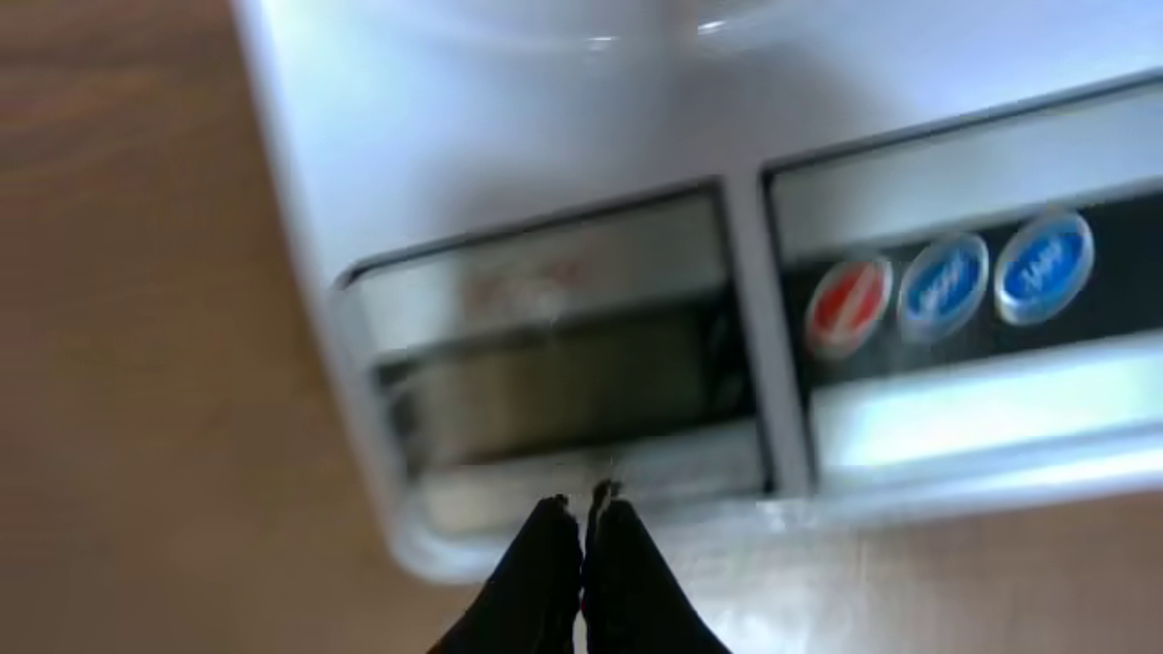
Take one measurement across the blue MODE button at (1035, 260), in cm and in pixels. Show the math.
Actual size ≈ 1.3 cm
Edges: (1013, 238), (1073, 299)
Size in the image = √((1073 - 1013)² + (299 - 238)²) = 86 px
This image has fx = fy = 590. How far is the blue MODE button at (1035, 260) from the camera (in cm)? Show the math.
Depth = focal length × actual size / size in the image = 590 × 1.3 / 86 = 8.9 cm
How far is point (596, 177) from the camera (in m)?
0.095
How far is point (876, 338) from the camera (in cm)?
9.5
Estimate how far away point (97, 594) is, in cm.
14.6
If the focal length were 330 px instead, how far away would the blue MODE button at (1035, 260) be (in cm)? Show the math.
Depth = focal length × actual size / size in the image = 330 × 1.3 / 86 = 5.0 cm
